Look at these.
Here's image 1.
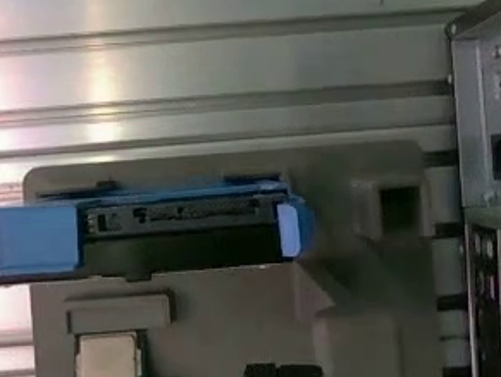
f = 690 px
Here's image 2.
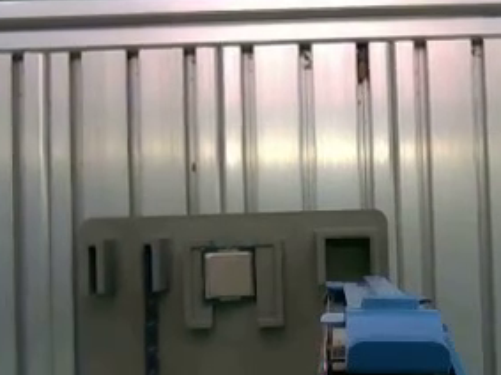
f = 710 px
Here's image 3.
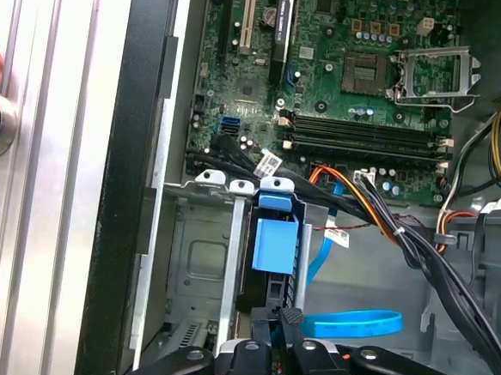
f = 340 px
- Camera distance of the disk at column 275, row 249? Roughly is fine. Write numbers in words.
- Seventeen centimetres
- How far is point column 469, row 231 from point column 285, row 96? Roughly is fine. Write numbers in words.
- Nineteen centimetres
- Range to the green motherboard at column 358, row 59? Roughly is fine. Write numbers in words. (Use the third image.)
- Thirty-three centimetres
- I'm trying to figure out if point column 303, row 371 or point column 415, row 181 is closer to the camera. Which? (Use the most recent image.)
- Point column 303, row 371
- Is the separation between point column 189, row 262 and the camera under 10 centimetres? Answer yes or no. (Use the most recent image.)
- No
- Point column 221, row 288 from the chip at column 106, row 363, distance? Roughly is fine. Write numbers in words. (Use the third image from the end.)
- Seven centimetres
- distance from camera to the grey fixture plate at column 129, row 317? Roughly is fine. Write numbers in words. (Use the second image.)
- Forty-eight centimetres
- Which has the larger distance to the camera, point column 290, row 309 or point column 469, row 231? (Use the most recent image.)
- Point column 469, row 231
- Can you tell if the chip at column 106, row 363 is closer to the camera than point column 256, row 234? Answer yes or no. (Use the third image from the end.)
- No
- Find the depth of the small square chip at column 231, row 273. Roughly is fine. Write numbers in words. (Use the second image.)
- Forty-seven centimetres
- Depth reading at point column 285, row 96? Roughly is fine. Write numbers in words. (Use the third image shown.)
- Thirty-two centimetres
